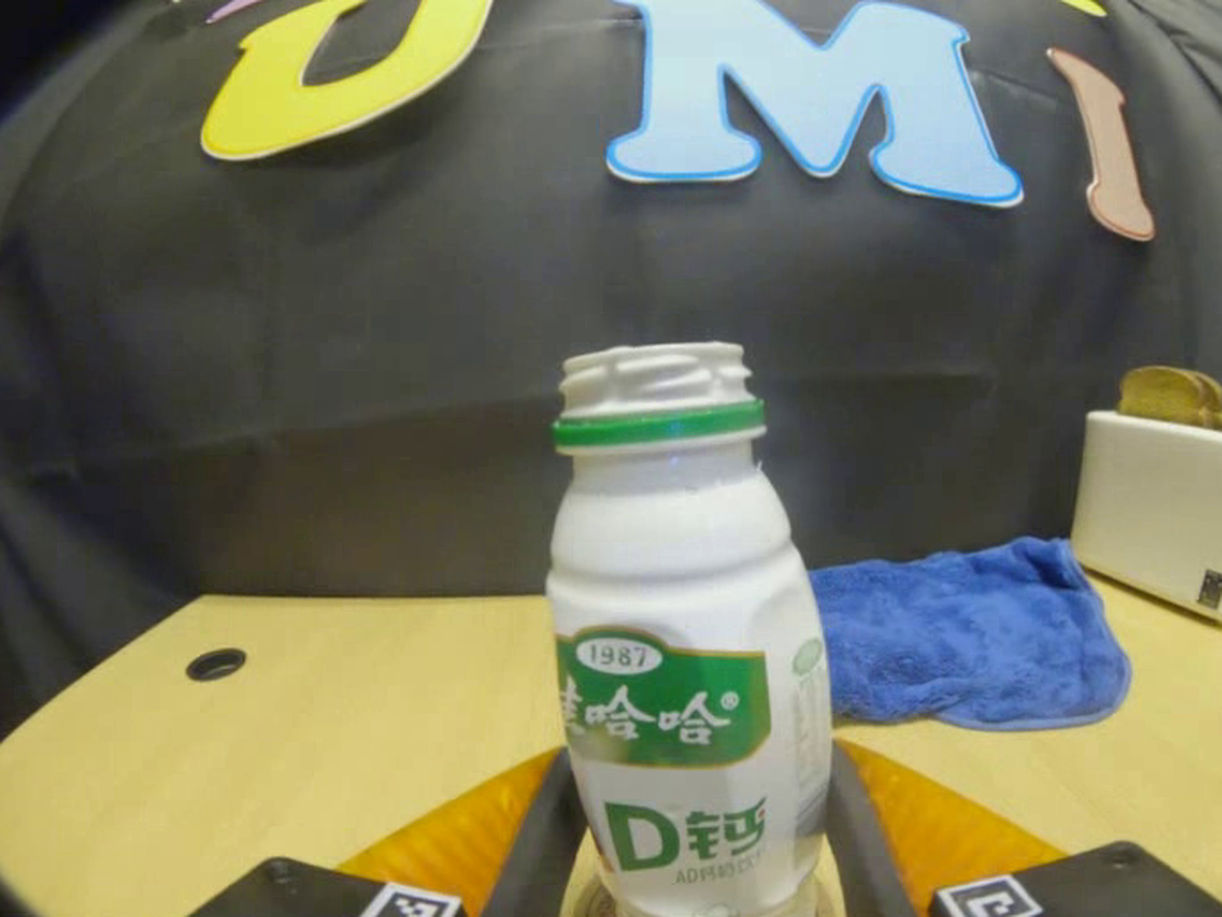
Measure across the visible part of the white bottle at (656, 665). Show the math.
True size ~ 5.0 cm
Edge pixels: (561, 678), (824, 644)
Size in the image = sqrt((824 - 561)**2 + (678 - 644)**2) = 265 px
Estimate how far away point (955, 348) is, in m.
0.446
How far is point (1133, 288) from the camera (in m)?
0.455
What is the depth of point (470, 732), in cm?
28.6
